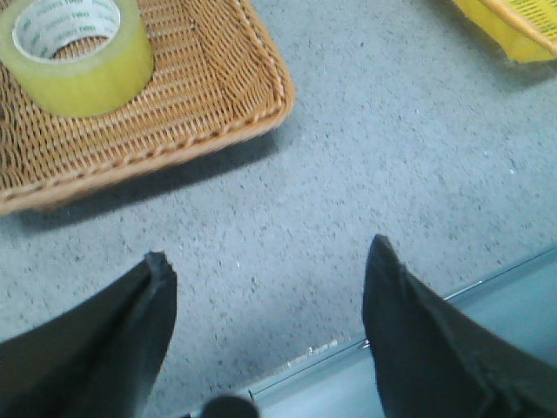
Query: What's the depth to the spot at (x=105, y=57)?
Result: 31.9 cm
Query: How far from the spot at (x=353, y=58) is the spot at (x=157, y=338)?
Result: 36.7 cm
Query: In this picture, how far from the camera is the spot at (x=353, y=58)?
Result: 41.5 cm
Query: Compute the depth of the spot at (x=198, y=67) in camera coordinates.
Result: 38.5 cm
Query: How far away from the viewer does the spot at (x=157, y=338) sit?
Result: 10.0 cm
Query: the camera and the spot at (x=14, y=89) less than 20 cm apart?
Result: No
